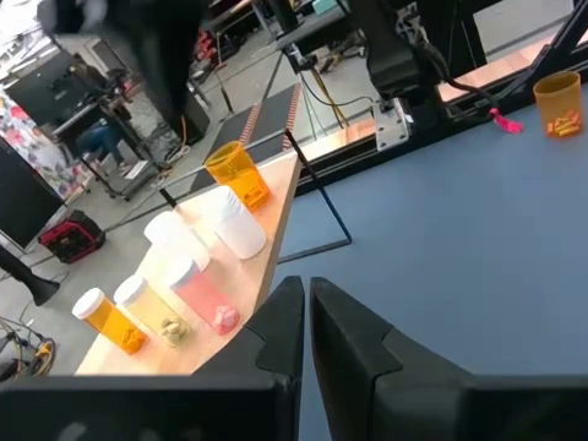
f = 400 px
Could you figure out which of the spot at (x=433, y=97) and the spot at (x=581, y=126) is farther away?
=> The spot at (x=433, y=97)
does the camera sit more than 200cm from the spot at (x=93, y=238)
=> Yes
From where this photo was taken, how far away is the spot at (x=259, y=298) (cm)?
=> Roughly 30.4cm
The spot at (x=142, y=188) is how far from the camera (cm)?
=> Roughly 393.3cm
